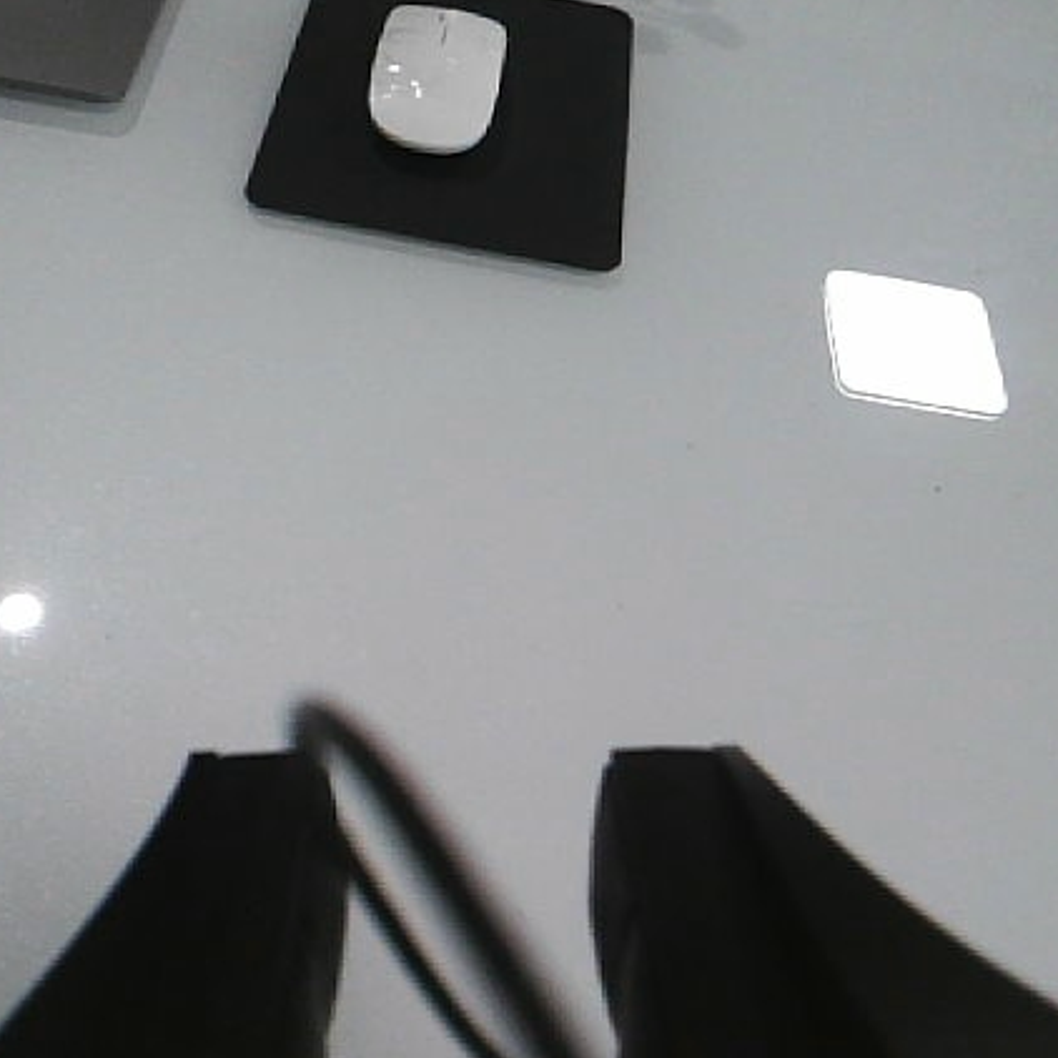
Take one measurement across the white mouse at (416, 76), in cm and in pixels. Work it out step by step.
Real span ≈ 5.8 cm
Endpoints: (371, 69), (497, 90)
Span in pixels = √((497 - 371)² + (90 - 69)²) = 128 px
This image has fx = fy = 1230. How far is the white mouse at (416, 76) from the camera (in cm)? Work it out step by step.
Depth = focal length × real span / span in pixels = 1230 × 5.8 / 128 = 55.7 cm
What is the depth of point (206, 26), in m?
0.60
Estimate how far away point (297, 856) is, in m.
0.09
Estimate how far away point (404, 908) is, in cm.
35.5
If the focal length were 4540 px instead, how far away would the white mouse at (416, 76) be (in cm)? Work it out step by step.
Depth = focal length × real span / span in pixels = 4540 × 5.8 / 128 = 205.7 cm
